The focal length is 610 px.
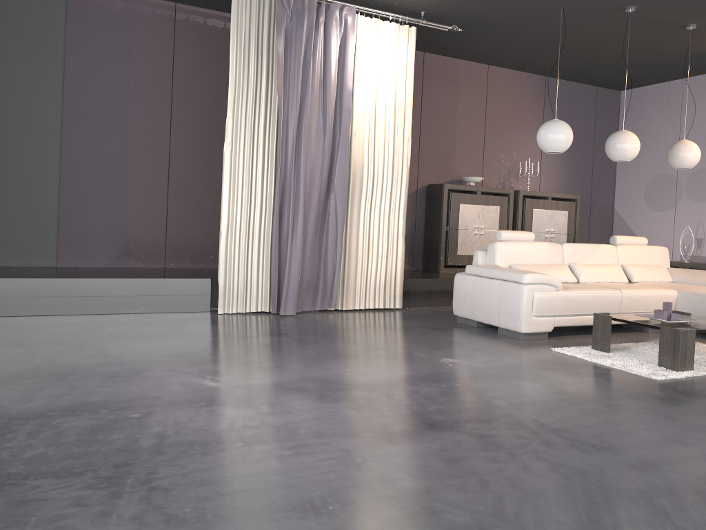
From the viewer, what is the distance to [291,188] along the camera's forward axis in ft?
17.8

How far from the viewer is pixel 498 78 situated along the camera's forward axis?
808 centimetres

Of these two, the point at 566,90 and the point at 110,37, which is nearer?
the point at 110,37

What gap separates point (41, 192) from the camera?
575cm

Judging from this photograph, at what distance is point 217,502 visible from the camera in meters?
1.86

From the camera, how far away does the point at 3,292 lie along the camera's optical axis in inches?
187

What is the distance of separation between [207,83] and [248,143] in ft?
4.50

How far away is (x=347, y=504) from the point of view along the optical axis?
6.18ft

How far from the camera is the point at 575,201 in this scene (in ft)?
27.2

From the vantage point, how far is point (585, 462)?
232cm

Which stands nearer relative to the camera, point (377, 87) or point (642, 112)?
point (377, 87)

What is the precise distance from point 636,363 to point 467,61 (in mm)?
4874

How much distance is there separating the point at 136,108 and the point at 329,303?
2743 millimetres

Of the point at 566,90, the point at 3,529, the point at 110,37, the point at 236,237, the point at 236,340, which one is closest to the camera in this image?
the point at 3,529

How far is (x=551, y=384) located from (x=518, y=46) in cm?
481

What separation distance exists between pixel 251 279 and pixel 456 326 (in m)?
1.87

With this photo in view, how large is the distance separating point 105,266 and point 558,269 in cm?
434

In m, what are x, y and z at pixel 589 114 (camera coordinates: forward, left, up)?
(8.84, -3.42, 1.74)

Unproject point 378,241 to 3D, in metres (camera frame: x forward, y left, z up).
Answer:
(6.05, -0.25, -0.06)

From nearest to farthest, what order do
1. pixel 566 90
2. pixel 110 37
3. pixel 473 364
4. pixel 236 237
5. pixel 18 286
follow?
pixel 473 364
pixel 18 286
pixel 236 237
pixel 110 37
pixel 566 90

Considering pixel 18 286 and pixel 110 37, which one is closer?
pixel 18 286

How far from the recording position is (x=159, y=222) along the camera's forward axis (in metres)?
6.23

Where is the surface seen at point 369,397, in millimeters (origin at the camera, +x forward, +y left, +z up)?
(3051, -84, -810)
